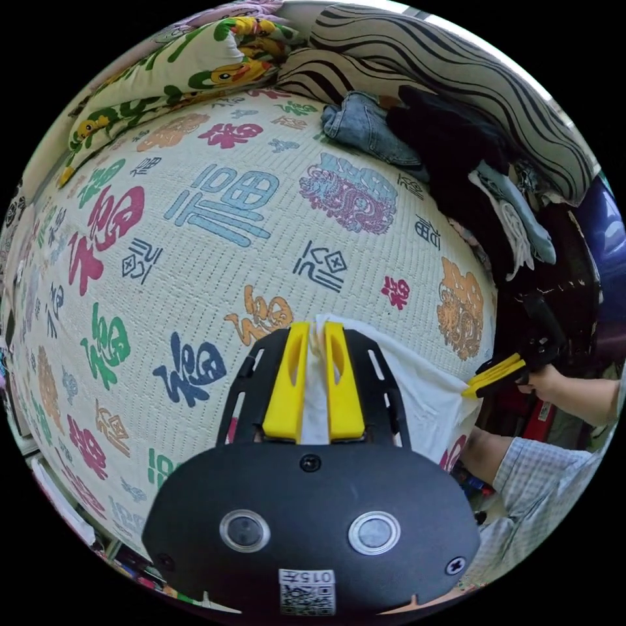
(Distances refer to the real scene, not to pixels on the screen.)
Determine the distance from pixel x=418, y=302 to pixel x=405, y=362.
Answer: About 94 mm
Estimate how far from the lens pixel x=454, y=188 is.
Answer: About 277 mm
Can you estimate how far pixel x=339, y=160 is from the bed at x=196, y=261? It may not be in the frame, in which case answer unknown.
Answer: About 304 mm
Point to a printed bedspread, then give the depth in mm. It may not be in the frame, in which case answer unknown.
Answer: x=196, y=195, 193 mm
